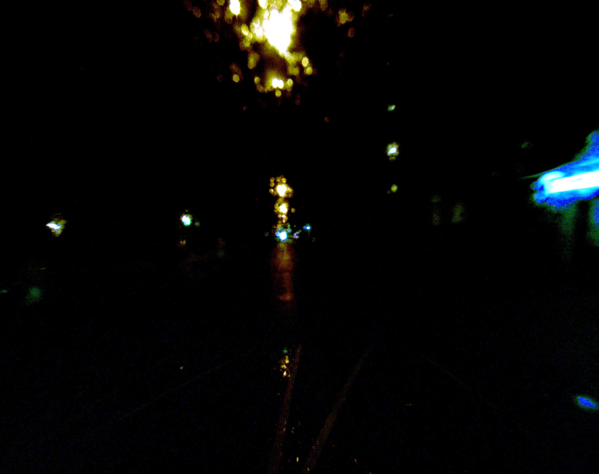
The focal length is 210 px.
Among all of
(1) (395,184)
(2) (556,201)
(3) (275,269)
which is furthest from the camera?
(1) (395,184)

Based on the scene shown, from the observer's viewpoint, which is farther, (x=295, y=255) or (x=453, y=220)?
(x=295, y=255)

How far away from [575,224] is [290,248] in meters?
21.5

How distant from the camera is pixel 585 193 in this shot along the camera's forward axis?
17.0 ft

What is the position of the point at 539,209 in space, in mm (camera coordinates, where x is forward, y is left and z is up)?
(6494, -7384, 931)

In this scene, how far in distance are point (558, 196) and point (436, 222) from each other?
6.06 metres

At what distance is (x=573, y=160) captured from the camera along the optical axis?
5.80 metres

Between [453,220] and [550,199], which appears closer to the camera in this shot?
[550,199]

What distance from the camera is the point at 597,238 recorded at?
6.43 meters

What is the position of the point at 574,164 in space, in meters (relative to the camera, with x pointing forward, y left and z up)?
(4.86, -6.32, 1.73)

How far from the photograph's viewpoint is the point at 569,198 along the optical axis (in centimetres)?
598

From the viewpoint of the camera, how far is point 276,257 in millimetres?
16099

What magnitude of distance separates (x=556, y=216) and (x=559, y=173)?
164 cm

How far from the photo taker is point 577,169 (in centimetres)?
492

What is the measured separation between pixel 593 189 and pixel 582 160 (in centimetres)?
96

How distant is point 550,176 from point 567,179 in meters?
0.80

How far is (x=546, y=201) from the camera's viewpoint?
6.33 m

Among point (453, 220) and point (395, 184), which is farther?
point (395, 184)

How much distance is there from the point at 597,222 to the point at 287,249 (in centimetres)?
2008

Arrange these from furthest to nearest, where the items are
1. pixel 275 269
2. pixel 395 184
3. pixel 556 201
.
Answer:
pixel 395 184 > pixel 275 269 > pixel 556 201

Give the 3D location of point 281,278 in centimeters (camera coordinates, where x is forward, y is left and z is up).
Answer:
(830, 75, -153)

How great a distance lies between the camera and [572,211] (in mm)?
6077

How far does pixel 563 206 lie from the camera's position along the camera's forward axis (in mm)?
5977
